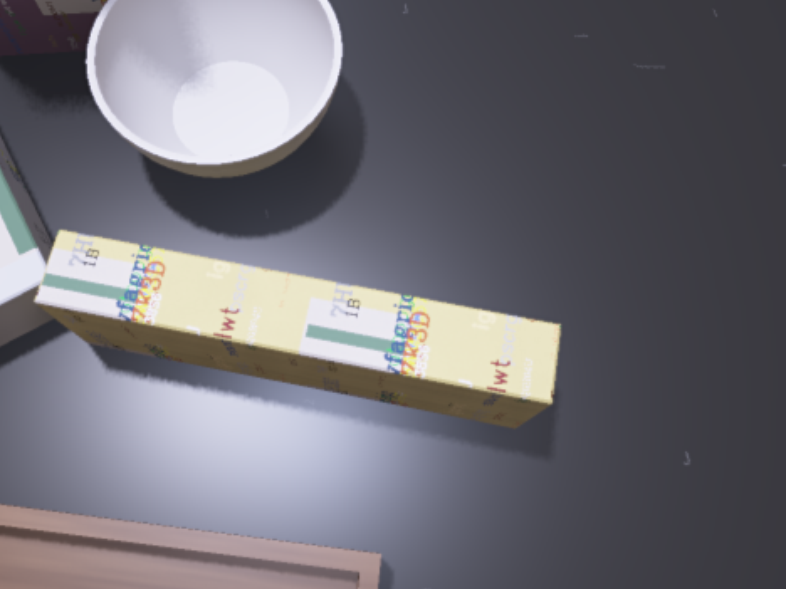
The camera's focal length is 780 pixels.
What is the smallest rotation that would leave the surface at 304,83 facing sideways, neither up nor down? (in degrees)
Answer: 34
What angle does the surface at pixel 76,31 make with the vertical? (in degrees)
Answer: 0
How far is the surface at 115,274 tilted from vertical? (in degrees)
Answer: 90
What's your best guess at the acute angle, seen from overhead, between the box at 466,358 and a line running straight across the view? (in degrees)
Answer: 10
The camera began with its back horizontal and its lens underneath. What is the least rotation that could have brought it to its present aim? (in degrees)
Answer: 18
